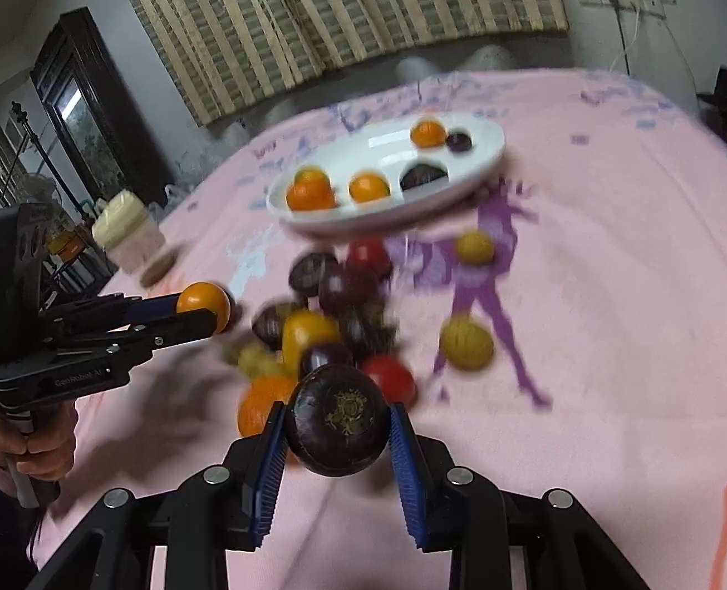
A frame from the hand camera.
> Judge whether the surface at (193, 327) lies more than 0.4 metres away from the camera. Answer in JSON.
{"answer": false}
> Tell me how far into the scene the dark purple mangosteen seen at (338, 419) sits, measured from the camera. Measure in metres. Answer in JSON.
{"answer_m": 0.104}
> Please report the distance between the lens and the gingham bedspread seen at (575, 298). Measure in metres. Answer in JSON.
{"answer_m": null}
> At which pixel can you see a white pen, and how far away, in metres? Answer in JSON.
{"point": null, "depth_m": null}
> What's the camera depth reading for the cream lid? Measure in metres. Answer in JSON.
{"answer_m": 0.343}
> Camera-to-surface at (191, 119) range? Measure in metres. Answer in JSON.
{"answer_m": 1.286}
